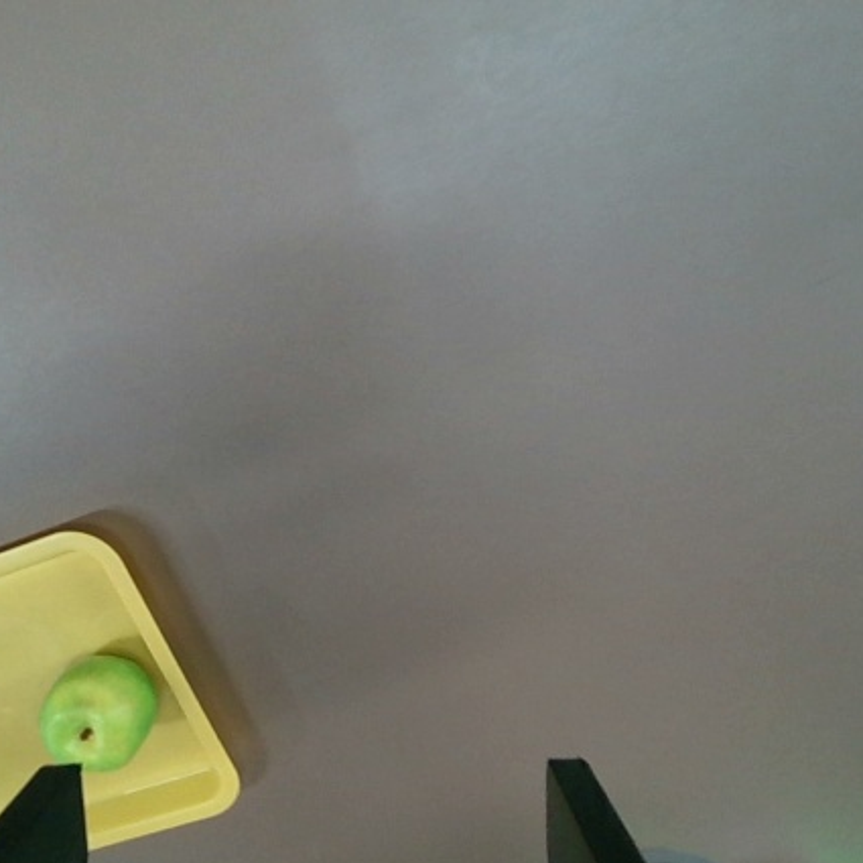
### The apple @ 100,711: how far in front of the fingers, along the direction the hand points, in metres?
0.372m

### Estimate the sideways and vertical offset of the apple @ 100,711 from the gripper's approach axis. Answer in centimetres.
Left: 17.3cm, then down: 13.9cm

